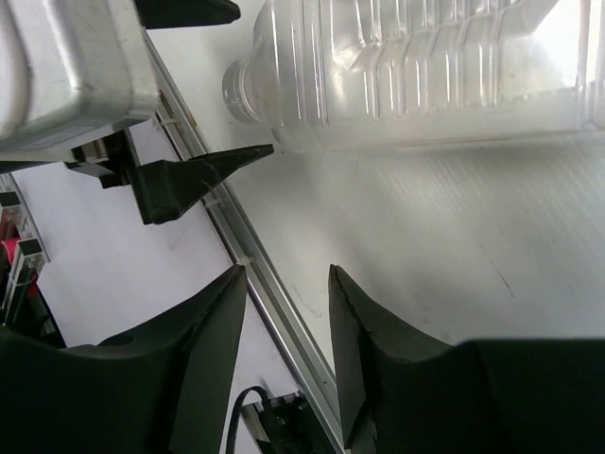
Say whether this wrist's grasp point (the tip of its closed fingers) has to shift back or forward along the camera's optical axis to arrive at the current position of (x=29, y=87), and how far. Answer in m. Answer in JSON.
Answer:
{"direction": "back", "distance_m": 0.075}

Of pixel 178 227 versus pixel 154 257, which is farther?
pixel 154 257

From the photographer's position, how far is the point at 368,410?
6.4 cm

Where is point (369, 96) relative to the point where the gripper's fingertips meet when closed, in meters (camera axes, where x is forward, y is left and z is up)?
(0.002, -0.034, 0.073)

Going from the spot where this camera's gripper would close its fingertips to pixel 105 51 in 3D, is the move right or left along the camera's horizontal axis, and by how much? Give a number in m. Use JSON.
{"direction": "left", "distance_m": 0.035}

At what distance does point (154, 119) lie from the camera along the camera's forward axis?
14.35 inches

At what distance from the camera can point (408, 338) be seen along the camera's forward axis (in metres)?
0.077

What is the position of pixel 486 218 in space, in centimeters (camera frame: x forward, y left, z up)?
(20.3, -10.1, 0.8)

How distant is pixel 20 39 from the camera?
6.8cm

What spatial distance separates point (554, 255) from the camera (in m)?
0.187

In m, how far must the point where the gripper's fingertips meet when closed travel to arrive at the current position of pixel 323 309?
0.151

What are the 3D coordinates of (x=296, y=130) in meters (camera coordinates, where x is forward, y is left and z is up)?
(0.186, 0.003, 0.051)

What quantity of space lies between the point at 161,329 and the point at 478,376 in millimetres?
68

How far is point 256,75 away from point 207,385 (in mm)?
155

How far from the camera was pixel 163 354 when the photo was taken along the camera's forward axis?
0.207 ft

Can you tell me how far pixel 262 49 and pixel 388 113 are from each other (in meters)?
0.075

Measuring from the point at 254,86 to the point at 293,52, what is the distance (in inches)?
1.38

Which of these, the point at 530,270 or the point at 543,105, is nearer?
the point at 543,105

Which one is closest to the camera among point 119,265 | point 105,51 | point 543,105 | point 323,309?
point 105,51

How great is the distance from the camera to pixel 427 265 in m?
0.230

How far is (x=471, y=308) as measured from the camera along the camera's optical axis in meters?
0.220

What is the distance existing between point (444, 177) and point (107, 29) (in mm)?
182

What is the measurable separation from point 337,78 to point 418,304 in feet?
0.499

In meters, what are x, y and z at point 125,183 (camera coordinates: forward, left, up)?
(0.198, 0.096, 0.026)

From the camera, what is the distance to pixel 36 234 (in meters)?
0.704

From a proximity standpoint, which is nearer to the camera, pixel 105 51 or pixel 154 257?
pixel 105 51

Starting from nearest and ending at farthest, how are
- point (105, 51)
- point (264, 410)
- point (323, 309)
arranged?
point (105, 51), point (323, 309), point (264, 410)
